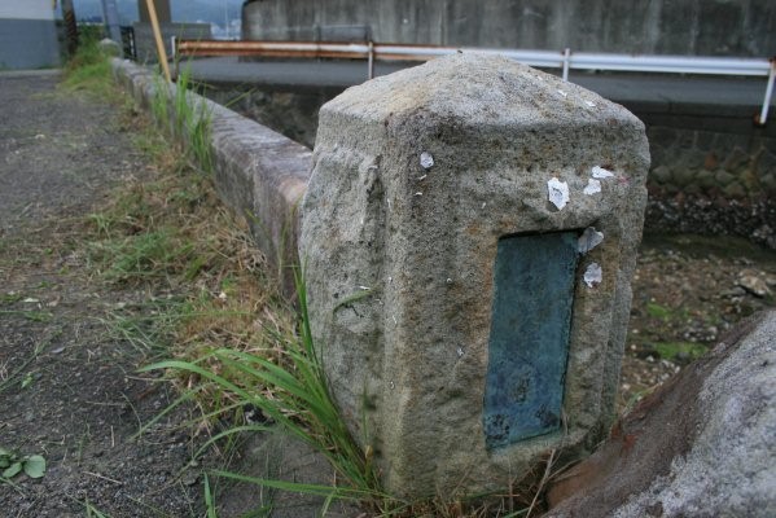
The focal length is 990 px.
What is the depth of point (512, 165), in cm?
145.2
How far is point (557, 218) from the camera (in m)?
1.482
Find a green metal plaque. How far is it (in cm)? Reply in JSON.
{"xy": [527, 336], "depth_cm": 155.2}
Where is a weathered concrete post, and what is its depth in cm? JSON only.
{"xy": [472, 264], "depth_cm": 145.0}
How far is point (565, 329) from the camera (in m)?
1.574
